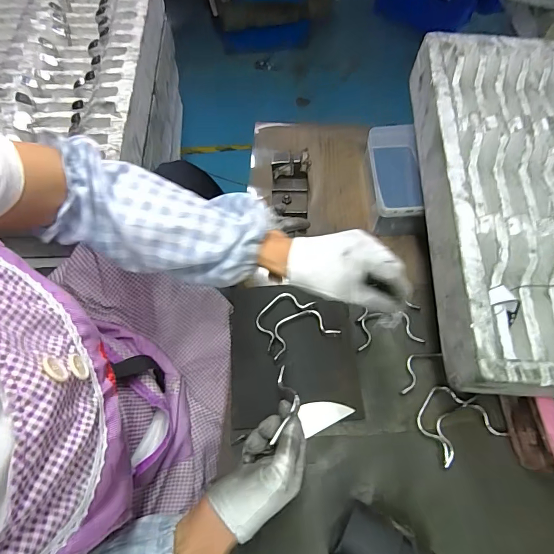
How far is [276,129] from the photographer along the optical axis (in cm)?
75.8

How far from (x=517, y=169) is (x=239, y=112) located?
1.830 metres

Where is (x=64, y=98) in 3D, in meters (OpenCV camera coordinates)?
(-0.358, -0.302, 0.632)

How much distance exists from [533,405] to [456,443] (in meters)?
0.112

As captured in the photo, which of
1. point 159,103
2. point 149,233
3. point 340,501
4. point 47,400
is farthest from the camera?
point 159,103

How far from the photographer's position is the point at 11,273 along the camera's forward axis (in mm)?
270

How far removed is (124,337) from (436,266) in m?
0.438

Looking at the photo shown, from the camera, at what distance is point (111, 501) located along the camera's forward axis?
0.285 m

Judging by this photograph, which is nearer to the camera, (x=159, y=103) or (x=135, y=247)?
(x=135, y=247)

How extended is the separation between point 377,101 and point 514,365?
1973mm

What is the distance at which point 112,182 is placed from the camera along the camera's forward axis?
36.5 cm

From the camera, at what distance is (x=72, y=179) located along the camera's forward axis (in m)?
0.356

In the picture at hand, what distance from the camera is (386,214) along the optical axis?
22.70 inches

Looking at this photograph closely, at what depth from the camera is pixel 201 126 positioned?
2.114 meters

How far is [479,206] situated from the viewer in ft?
1.574

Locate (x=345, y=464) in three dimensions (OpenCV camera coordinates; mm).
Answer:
(89, 243, 486)

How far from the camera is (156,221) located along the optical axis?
36.4 cm

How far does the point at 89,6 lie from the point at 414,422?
954 mm

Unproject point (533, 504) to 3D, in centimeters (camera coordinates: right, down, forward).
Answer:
(32.8, 29.0, 47.4)

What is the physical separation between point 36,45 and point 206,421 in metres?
0.702

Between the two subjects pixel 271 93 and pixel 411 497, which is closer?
pixel 411 497

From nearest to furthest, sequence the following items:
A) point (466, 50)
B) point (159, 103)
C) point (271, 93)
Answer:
point (466, 50) → point (159, 103) → point (271, 93)

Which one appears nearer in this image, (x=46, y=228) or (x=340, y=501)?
(x=46, y=228)
